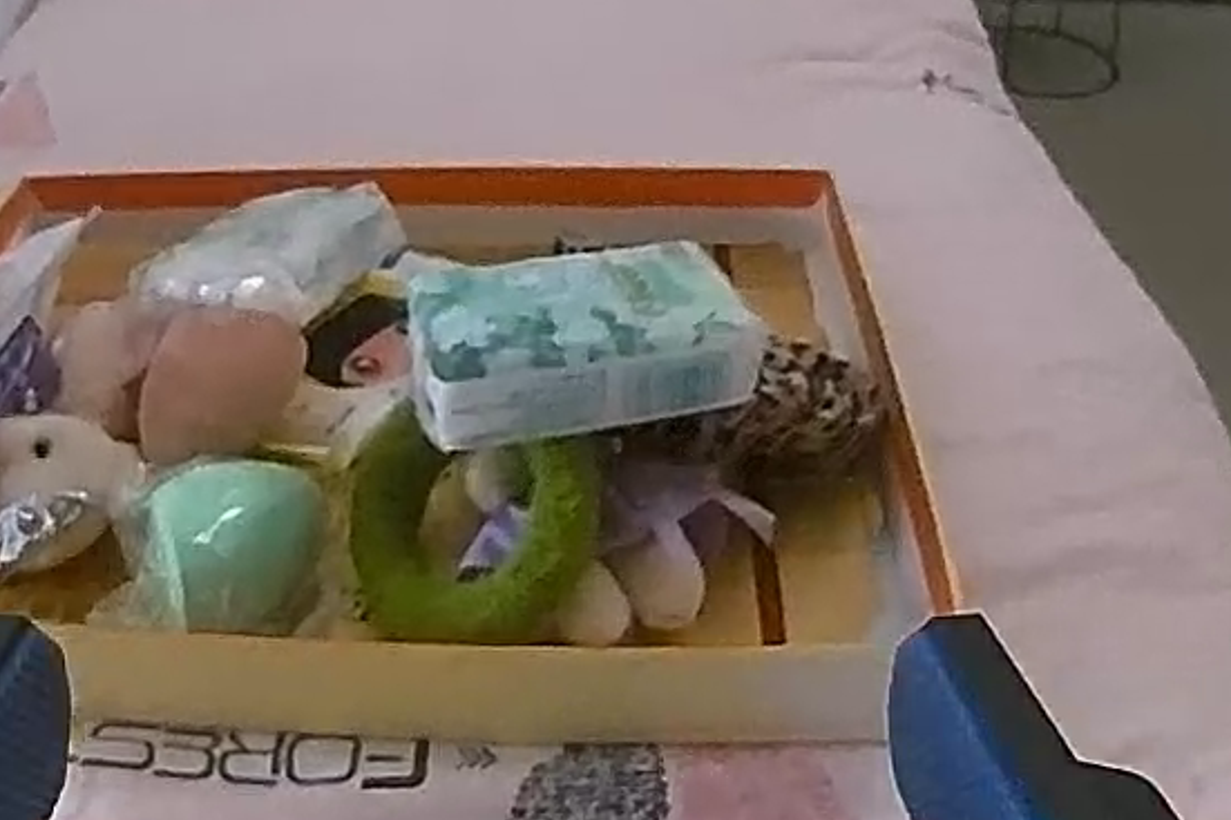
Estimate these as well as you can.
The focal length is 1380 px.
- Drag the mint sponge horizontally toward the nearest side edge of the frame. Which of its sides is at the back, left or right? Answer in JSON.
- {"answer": "right"}
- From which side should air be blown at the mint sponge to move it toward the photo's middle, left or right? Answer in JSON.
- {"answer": "left"}
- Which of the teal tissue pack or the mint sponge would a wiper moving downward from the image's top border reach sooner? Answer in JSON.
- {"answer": "the teal tissue pack"}
